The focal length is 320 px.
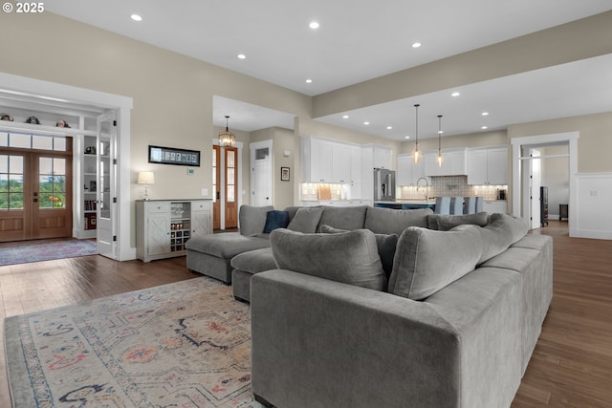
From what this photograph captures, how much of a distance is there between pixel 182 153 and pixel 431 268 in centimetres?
527

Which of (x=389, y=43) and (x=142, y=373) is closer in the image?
(x=142, y=373)

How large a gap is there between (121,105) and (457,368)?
18.1ft

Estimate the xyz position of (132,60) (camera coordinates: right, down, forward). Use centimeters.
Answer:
(-271, -224, 500)

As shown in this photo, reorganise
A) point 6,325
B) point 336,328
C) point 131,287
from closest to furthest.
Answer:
point 336,328
point 6,325
point 131,287

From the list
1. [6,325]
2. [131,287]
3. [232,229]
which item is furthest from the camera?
[232,229]

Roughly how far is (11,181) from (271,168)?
5863 mm

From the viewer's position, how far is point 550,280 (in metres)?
2.85

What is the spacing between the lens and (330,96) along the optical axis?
747 centimetres

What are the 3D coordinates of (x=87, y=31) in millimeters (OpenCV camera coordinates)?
(-3103, -2458, 4543)

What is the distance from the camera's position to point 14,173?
7.03m

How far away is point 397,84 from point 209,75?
360 centimetres

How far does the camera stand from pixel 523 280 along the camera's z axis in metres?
1.69

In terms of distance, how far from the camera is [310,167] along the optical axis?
7.74m

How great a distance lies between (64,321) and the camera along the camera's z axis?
2646 mm

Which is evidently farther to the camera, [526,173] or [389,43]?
[526,173]

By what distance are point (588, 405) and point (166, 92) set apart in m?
6.08

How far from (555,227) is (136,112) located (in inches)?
443

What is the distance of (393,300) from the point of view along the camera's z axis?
1.20 metres

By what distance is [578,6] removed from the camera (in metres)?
4.06

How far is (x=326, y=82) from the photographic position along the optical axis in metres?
6.87

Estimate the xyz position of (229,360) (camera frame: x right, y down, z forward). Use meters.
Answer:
(-0.49, 1.00, 2.03)

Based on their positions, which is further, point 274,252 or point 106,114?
point 106,114
